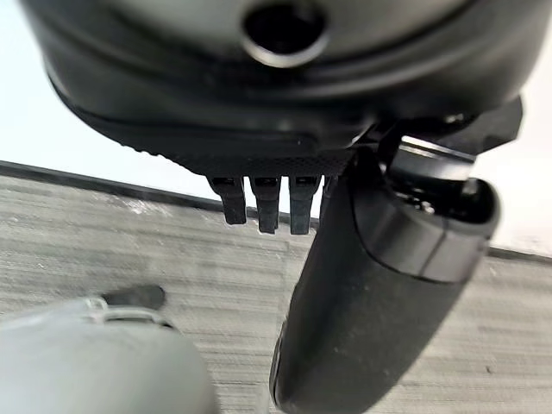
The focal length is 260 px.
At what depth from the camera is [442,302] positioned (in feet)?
0.204

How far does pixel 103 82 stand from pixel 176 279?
1.828 ft

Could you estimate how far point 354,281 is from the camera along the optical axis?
6.3 centimetres

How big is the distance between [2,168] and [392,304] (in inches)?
30.23

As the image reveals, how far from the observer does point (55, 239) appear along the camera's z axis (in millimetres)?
518

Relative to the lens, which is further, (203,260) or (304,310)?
(203,260)

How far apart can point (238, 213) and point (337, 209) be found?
0.097 m

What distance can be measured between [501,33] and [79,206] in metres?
0.679

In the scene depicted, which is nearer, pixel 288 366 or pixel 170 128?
pixel 170 128

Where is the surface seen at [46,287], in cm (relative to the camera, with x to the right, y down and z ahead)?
(-46.6, 13.4, 49.8)

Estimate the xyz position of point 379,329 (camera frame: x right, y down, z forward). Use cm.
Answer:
(2.4, 2.9, 6.7)

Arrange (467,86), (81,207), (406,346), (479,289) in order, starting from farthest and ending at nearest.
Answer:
(479,289), (81,207), (406,346), (467,86)

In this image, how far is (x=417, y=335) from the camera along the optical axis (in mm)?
68

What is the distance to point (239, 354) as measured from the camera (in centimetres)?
54.3

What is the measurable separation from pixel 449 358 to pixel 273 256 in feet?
1.692

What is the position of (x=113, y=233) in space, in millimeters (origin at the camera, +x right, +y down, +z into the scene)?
(-363, 32, 540)

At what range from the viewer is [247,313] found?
56.4 cm

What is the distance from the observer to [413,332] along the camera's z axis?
0.219 ft

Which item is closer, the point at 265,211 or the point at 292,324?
the point at 292,324

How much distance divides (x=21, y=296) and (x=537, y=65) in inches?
31.64

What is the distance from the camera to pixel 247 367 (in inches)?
21.39

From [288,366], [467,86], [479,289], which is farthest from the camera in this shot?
[479,289]

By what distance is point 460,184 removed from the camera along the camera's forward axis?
0.059 metres
